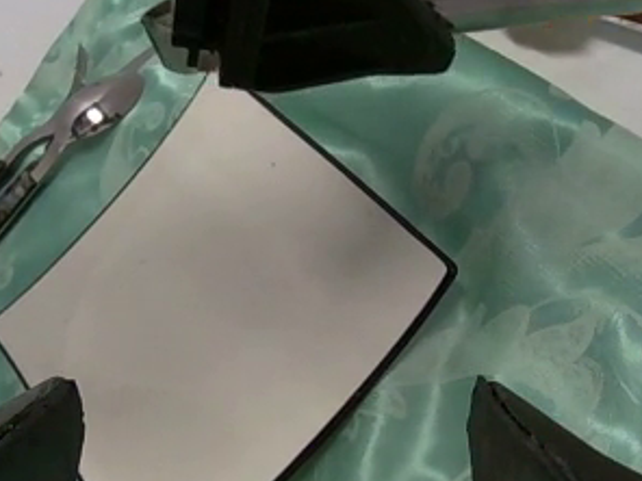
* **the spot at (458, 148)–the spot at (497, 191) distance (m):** 0.03
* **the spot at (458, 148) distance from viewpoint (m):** 0.42
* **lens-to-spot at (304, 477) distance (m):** 0.38
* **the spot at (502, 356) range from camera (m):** 0.37
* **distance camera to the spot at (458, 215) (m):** 0.40
